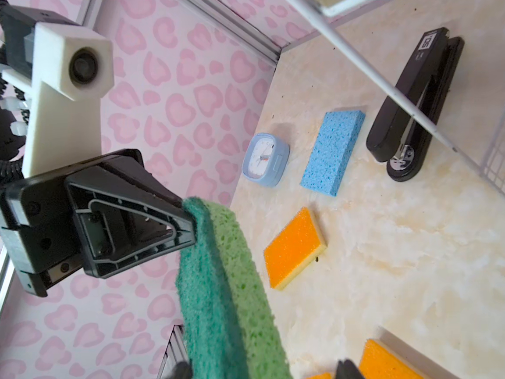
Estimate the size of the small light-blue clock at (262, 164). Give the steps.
Physical span ≈ 8.8 cm
Edges: (256, 182), (274, 136)
Apparent span = √((274 - 256)² + (182 - 136)²) = 49 px
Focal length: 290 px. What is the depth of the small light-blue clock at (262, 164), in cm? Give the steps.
Depth = focal length × physical span / apparent span = 290 × 8.8 / 49 = 52.1 cm
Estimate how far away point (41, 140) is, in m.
0.169
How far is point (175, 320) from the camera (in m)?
0.804
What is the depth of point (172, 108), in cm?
70.1
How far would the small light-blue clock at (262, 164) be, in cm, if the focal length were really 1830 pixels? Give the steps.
Depth = focal length × physical span / apparent span = 1830 × 8.8 / 49 = 328.7 cm
